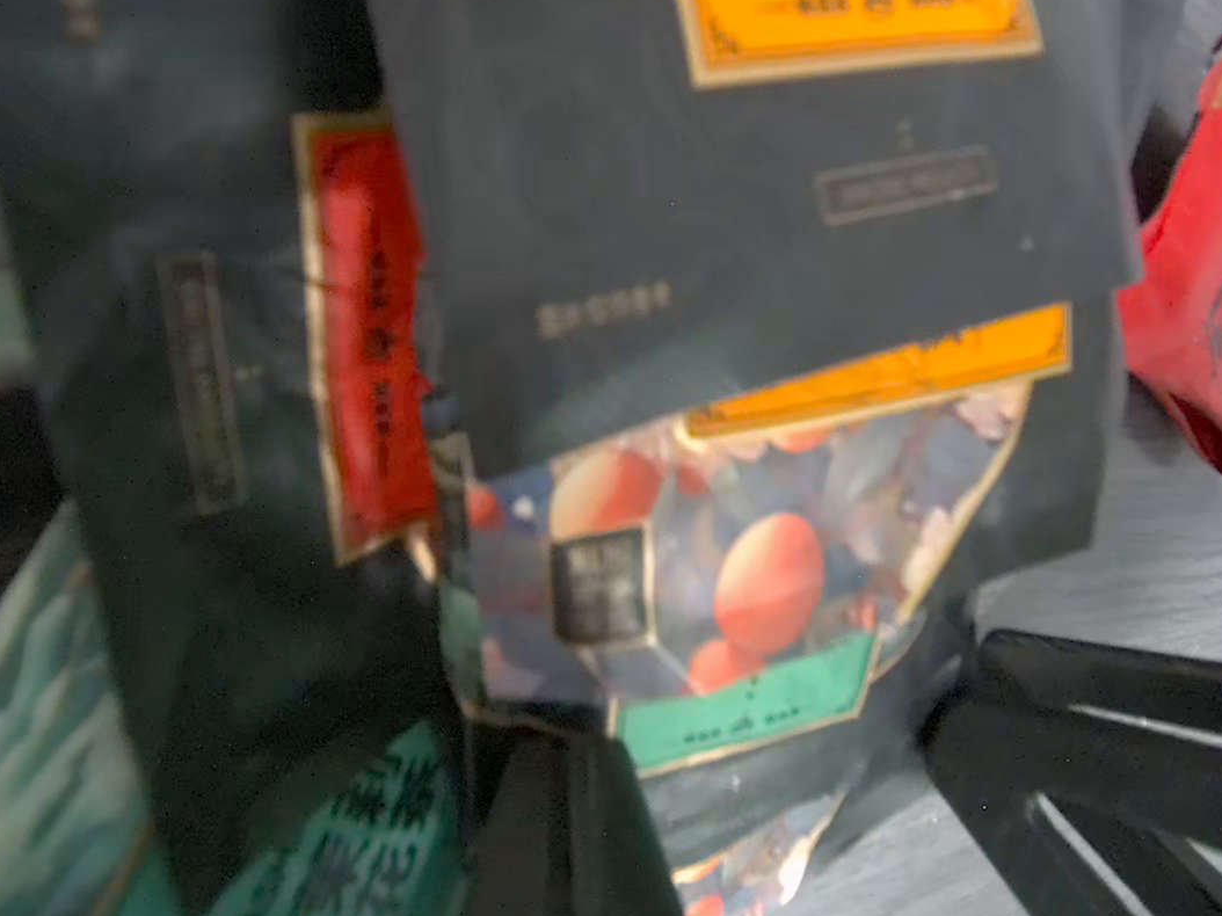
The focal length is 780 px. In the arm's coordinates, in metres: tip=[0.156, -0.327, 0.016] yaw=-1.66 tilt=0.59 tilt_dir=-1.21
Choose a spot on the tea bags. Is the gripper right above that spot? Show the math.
Tea bags: at (686, 159)
Where the gripper would land: (529, 771)
Error right in the image ≈ 0.003 m
Error up in the image ≈ 0.071 m
Image right, in the arm's axes = (cos(yaw), sin(yaw)) = (cos(-1.66), sin(-1.66)) = (-0.089, -0.996)
Image up, in the arm's axes = (-sin(yaw), cos(yaw)) = (0.996, -0.089)
Move = error right × image right + error up × image up = 0.003 × (-0.089, -0.996) + 0.071 × (0.996, -0.089) = (0.070, -0.009) m
New position = tip + move = (0.156, -0.327) + (0.070, -0.009) = (0.226, -0.336) m
Length of the move = √(0.070² + (-0.009)²) = 0.071 m
Lined up (within 0.02 m)? 0.071 ≥ 0.02, so no
